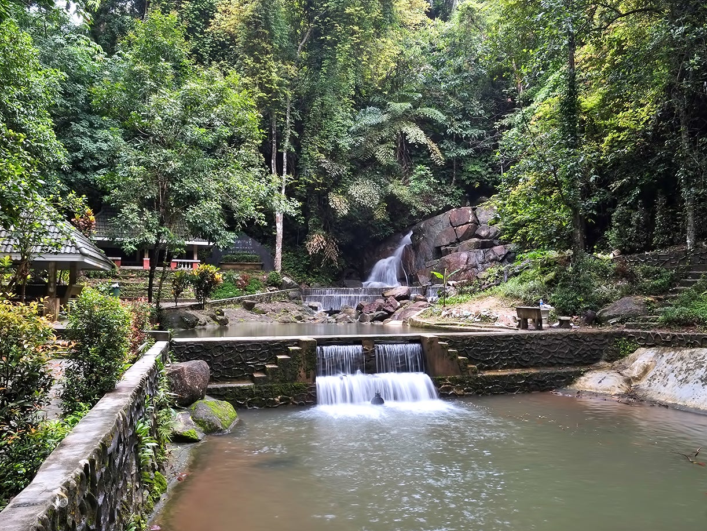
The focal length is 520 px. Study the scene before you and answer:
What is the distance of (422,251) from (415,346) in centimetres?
1587

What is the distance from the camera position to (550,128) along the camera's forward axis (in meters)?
15.0

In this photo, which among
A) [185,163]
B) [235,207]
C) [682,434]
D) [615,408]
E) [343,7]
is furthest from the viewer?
[343,7]

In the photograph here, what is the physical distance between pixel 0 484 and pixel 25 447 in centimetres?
20

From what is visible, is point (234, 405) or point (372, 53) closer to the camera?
point (234, 405)

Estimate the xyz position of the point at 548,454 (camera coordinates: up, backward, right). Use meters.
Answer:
(-2.29, -6.31, 2.37)

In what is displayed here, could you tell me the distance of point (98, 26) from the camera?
2671cm

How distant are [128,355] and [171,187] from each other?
29.8ft

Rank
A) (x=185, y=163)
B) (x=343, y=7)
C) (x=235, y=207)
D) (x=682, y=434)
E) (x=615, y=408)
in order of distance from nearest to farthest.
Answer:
(x=682, y=434) → (x=615, y=408) → (x=185, y=163) → (x=235, y=207) → (x=343, y=7)

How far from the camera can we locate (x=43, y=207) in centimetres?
790

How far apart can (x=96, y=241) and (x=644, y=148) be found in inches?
857

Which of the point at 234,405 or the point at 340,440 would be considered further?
the point at 234,405

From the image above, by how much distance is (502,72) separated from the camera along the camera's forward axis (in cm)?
2592

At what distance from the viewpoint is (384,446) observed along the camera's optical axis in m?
6.82

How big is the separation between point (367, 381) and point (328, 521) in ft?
15.5

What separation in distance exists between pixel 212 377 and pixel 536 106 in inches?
601

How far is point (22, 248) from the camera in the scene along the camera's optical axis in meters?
8.30

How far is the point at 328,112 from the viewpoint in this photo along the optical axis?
26.5 metres

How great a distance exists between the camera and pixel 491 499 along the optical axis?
505cm

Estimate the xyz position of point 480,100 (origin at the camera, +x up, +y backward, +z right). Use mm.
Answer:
(9300, -28908, 7172)

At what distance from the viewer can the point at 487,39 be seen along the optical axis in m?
17.7

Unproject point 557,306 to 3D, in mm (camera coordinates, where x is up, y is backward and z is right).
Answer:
(-1017, -12686, 5044)

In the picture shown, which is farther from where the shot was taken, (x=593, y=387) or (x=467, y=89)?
(x=467, y=89)
